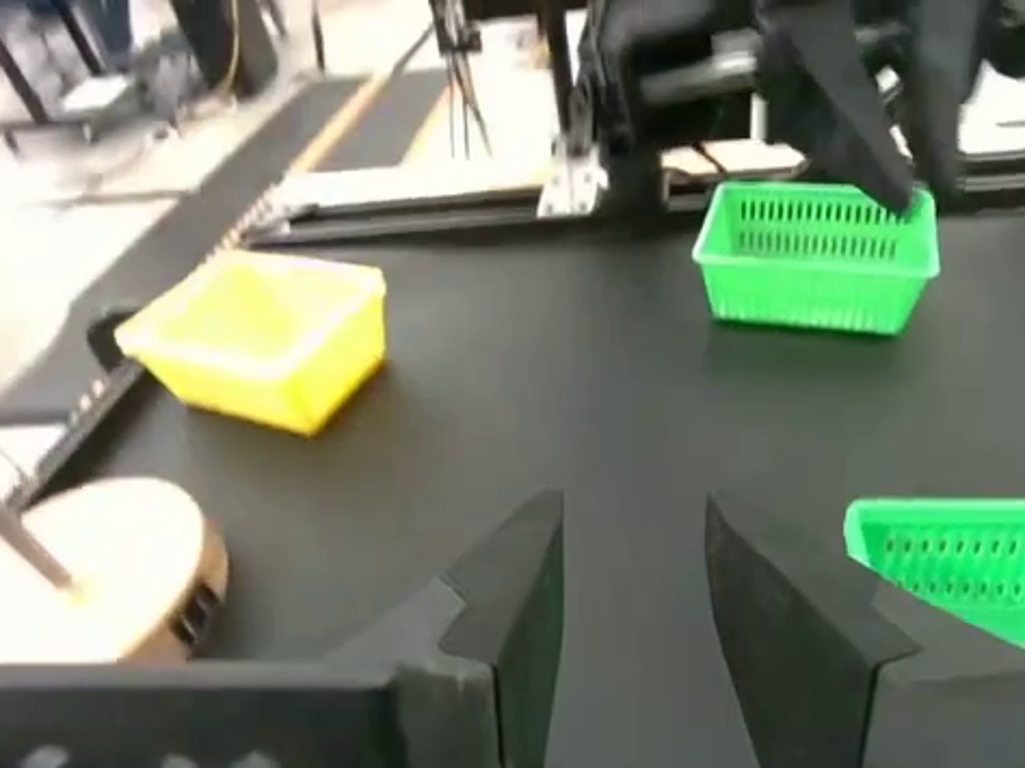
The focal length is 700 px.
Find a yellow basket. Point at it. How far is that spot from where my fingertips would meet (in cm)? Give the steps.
Where the fingertips would meet: pixel (637, 518), depth ~ 11.0 cm
Yellow basket: pixel (256, 338), depth ~ 54.7 cm
Ahead = object depth - fingertip depth = 54.7 - 11.0 = 43.7 cm
Right of the fingertips ~ -25.8 cm
Down from the fingertips ~ -6.4 cm
Total distance = sqrt(ahead**2 + right**2 + down**2) = sqrt(43.7**2 + (-25.8)**2 + (-6.4)**2) = 51.1 cm
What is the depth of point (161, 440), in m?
0.48
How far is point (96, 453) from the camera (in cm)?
48.0
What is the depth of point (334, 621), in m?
0.37
